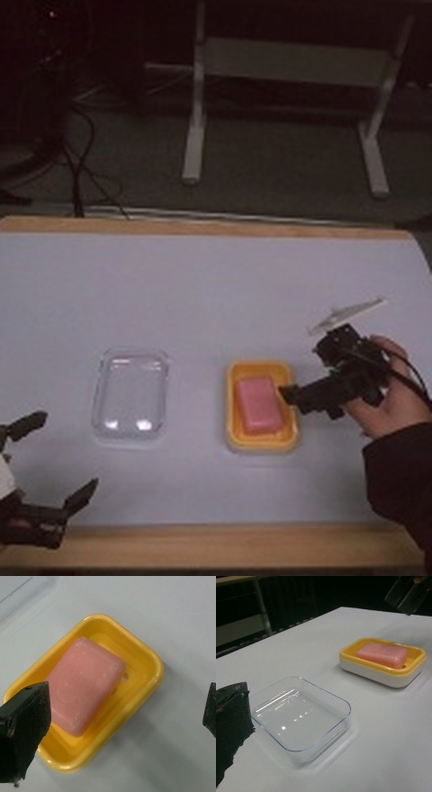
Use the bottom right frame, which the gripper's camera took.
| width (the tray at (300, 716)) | 10.6 cm |
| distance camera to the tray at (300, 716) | 27.5 cm |
